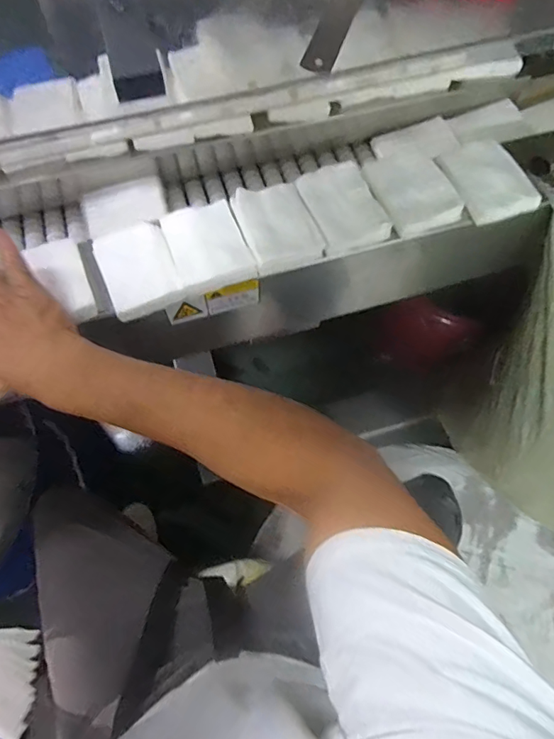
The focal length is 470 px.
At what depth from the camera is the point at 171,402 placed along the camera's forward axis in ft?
1.17

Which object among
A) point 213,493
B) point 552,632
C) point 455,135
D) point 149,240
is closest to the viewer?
point 149,240

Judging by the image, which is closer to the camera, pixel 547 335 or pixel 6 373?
pixel 6 373

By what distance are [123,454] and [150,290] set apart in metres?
1.08

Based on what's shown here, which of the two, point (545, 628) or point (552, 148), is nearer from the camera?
point (552, 148)

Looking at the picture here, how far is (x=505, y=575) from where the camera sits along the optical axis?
1.26 m

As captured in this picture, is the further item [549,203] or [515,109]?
[515,109]

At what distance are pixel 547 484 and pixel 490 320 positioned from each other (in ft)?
1.48

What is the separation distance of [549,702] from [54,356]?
36.6cm

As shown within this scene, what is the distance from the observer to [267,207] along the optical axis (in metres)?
0.48

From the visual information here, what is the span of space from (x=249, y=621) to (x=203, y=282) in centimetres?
42.3

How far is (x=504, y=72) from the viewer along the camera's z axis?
1.951ft

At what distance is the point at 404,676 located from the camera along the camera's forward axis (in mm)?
233

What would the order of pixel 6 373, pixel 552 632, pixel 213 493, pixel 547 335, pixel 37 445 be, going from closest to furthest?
1. pixel 6 373
2. pixel 547 335
3. pixel 37 445
4. pixel 552 632
5. pixel 213 493

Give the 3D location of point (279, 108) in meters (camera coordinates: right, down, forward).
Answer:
(0.002, -0.319, 0.545)

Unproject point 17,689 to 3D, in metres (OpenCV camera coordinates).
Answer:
(-0.120, 0.146, 0.219)

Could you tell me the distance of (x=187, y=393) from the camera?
14.20 inches

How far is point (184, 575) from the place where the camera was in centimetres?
65.2

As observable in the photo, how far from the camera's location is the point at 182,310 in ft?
1.62

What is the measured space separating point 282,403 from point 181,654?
38.0 cm

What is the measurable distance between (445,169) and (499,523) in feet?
3.56

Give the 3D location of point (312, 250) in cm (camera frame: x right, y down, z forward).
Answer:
(3.5, -12.4, 47.4)

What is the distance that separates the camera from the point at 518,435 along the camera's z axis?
2.968ft
